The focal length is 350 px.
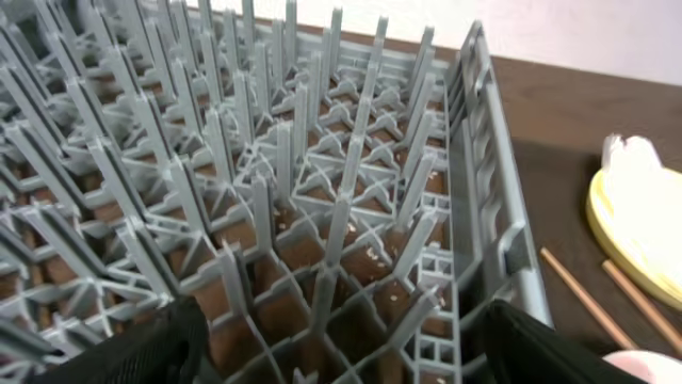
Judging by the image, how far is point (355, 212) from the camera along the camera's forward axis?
0.304 m

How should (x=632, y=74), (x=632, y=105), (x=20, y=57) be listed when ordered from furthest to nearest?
(x=632, y=74), (x=632, y=105), (x=20, y=57)

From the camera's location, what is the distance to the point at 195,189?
0.236 metres

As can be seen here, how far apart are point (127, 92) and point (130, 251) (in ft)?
0.657

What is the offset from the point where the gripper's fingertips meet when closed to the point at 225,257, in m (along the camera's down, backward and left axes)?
(0.000, -0.084, 0.061)

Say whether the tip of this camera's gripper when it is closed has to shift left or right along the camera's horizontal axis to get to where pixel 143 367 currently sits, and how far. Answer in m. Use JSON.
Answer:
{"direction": "left", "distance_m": 0.040}

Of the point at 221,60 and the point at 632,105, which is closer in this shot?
the point at 221,60

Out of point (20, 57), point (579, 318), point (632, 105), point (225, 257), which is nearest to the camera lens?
point (225, 257)

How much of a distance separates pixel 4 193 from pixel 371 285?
11.71 inches

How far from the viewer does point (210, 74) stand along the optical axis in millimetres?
361

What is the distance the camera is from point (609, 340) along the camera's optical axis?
10.43 inches

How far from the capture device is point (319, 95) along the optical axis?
390mm

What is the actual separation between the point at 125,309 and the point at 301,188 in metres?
0.158

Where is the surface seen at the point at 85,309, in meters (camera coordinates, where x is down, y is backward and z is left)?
(0.079, -0.231, 0.174)

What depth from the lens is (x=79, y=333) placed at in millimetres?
153

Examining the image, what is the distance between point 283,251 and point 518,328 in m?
0.223

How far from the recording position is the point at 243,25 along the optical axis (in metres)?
0.442

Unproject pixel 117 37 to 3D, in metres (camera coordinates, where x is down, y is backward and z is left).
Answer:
(-0.196, -0.435, 0.287)

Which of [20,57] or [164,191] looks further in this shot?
[20,57]

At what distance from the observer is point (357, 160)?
25.5 centimetres

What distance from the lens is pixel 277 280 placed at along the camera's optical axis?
264mm

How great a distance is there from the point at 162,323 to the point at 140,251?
13.2 cm

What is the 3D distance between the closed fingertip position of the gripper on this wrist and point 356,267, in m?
0.187

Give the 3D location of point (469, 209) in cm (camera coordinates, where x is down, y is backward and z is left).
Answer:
(1.3, -27.2, -9.9)

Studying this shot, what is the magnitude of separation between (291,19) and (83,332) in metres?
0.385

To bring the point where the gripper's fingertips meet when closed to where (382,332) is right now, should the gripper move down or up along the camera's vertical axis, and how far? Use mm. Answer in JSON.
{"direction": "down", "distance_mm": 65}

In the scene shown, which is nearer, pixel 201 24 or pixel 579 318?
pixel 579 318
